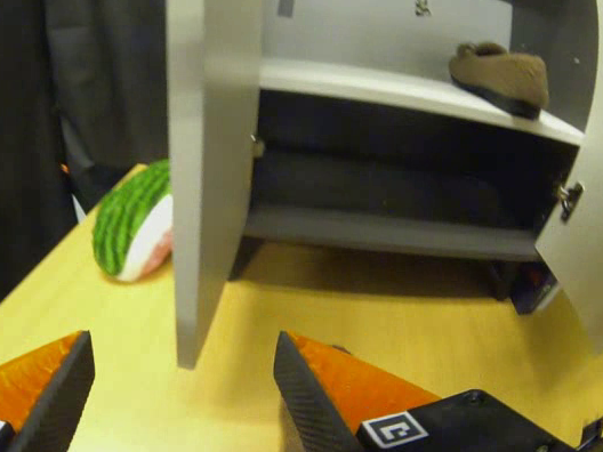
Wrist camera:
Operator: Can you tell if the white shelf located at (403, 94) is more than 0.16 m away from the camera?
A. No
B. Yes
Robot: B
Operator: Depth reading at the yellow wooden table located at (413, 341)?
A. 0.45 m
B. 0.87 m
C. 0.23 m
Robot: A
Operator: quick q: the point at (34, 58) under 1 m from the cam?
A. No
B. Yes
Robot: B
Operator: distance the point at (297, 27) and the point at (392, 282)
A. 0.87 m
B. 1.56 m
C. 0.27 m
D. 0.48 m
Robot: D
Operator: Which is farther away in this picture, the point at (179, 63) or the point at (297, 27)?
A. the point at (297, 27)
B. the point at (179, 63)
Robot: A
Operator: In terms of distance from the camera, does the point at (308, 250) exceed the point at (143, 352)?
A. Yes
B. No
Robot: A
Operator: Tell me how far into the scene the point at (392, 282) sits, measured from the camera.
A. 0.84 m
B. 0.54 m
C. 1.29 m
Robot: B
